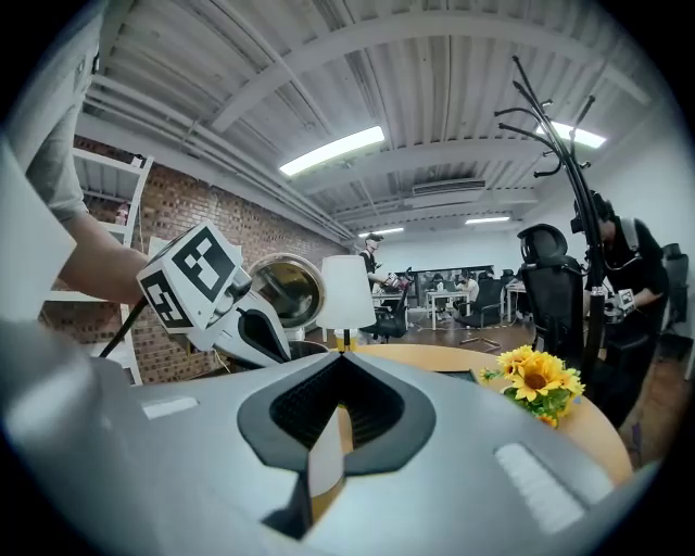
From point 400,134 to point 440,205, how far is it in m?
2.107

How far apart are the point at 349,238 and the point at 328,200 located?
1623 millimetres

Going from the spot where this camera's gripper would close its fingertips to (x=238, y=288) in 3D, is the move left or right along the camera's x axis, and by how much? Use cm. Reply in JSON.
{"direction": "left", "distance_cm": 10.3}

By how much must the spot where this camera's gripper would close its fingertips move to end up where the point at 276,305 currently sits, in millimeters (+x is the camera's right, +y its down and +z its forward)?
(-105, -1, 139)

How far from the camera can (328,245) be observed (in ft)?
14.728

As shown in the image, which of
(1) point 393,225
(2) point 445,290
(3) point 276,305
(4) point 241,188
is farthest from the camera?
(1) point 393,225

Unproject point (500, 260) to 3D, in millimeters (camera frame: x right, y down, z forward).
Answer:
(4037, -338, 3421)

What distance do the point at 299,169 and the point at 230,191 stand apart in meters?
1.071

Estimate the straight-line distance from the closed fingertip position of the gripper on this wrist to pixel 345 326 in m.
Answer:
0.264

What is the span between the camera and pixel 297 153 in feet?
6.654

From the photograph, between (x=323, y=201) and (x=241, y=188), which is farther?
(x=323, y=201)

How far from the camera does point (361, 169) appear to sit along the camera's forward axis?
7.234ft

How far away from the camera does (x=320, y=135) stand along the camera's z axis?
5.732ft

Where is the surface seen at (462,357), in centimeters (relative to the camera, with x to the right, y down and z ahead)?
(43.3, 32.1, 50.7)

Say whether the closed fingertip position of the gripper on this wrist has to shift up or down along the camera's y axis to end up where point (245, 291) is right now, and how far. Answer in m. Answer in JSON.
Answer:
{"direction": "up", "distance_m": 0.033}

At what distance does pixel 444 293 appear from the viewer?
2982 millimetres

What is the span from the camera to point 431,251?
4364mm

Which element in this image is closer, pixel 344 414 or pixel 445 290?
pixel 344 414

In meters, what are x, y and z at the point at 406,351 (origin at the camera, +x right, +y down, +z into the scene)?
(0.262, 0.345, 0.661)

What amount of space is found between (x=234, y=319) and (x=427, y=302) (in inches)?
171.65

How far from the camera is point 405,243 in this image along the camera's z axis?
4.696 metres

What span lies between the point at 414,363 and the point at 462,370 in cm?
24.4

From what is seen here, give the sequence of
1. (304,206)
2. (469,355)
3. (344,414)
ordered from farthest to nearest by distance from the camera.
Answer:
(304,206)
(469,355)
(344,414)

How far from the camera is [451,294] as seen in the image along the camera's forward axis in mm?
2859

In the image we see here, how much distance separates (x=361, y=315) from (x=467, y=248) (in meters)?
4.849

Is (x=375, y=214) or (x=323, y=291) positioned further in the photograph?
(x=375, y=214)

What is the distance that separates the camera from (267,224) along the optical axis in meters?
2.538
